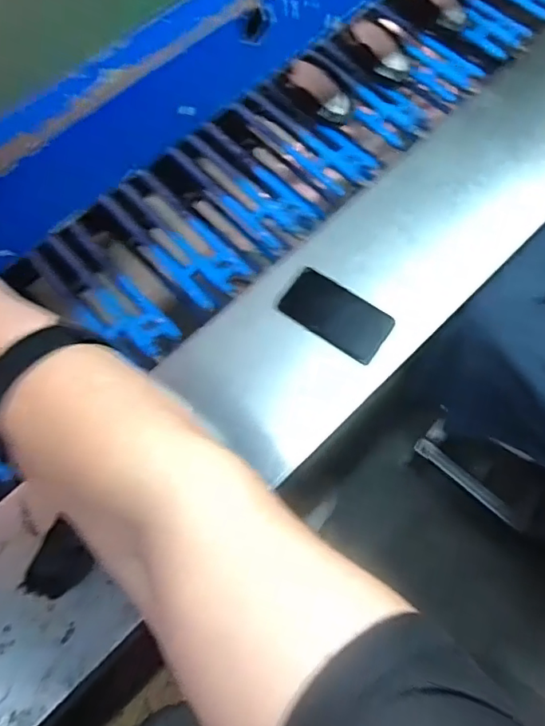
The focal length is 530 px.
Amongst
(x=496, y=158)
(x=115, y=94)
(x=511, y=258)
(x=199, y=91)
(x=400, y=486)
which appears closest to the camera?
(x=115, y=94)

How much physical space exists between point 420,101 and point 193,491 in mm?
857

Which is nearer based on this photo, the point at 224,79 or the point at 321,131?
the point at 224,79

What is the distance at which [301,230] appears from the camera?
0.82 m

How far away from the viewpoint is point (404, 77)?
0.84m

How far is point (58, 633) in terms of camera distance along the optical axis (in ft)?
2.23

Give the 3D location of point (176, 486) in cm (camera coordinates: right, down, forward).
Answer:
(-3.6, 4.9, 22.7)

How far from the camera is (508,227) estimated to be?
720 millimetres

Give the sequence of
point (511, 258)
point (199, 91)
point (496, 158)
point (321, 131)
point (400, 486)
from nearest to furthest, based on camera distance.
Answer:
point (199, 91)
point (511, 258)
point (496, 158)
point (321, 131)
point (400, 486)

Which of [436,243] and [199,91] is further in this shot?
[436,243]

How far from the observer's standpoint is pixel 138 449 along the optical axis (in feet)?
0.78

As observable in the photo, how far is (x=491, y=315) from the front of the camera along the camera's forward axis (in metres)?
0.68

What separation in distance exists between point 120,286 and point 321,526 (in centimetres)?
68.2

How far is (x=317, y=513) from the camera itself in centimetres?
121.6

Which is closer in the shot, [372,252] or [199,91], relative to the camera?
[199,91]

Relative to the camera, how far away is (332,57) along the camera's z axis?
825 mm

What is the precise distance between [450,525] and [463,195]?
0.80 m

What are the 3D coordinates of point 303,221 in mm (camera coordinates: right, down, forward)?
(55, -225, 815)

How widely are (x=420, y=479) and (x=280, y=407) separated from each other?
63.5cm

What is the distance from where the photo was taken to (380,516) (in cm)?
126.4

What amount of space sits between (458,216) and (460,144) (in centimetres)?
15.9

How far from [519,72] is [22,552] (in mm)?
1052

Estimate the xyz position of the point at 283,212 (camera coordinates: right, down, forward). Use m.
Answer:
(0.024, -0.241, 0.823)
